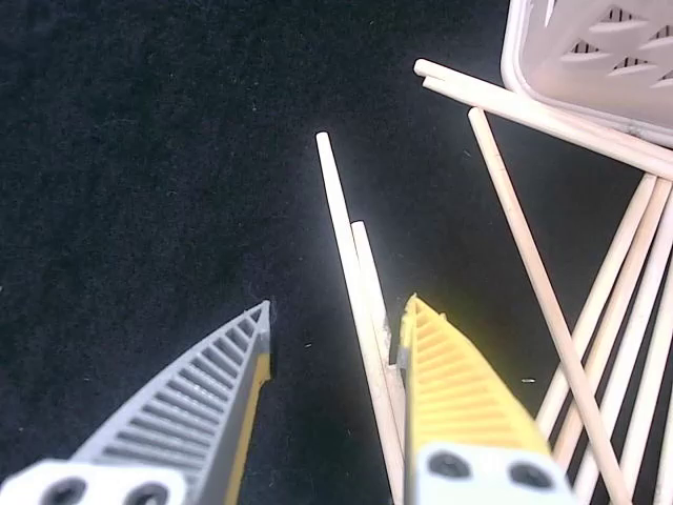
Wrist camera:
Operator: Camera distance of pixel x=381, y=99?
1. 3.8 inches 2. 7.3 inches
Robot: 2.
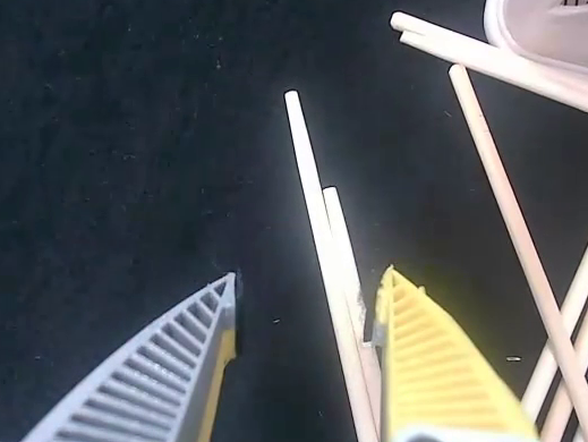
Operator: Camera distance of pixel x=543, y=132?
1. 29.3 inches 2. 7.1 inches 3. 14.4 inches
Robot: 2.
